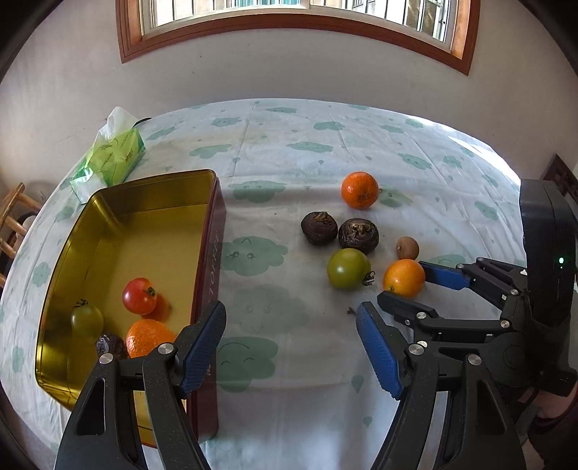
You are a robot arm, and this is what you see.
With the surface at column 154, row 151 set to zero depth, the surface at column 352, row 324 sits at -0.16 meters.
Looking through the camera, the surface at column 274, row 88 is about 0.72 meters away.
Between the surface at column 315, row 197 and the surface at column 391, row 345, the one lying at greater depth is the surface at column 315, row 197.
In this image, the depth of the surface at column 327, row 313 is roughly 0.17 meters.
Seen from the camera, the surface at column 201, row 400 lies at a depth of 0.10 meters.
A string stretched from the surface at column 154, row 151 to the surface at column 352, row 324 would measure 0.41 meters.
